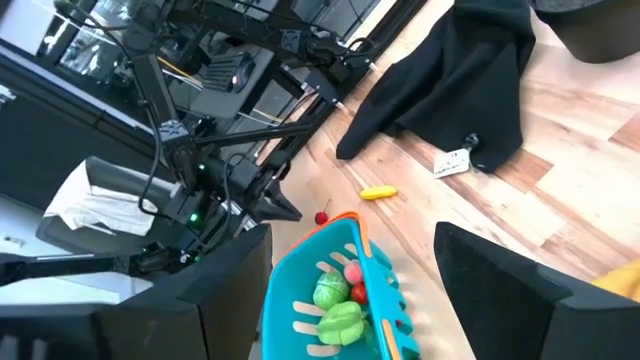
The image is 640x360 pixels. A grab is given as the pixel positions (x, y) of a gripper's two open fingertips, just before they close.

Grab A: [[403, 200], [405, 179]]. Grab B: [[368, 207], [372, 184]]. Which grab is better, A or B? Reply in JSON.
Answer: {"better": "B", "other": "misses"}

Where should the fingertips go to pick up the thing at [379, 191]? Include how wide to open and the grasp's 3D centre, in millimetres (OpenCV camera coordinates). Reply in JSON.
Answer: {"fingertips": [[378, 204], [381, 184]], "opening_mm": 36, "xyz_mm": [84, 21, 504]}

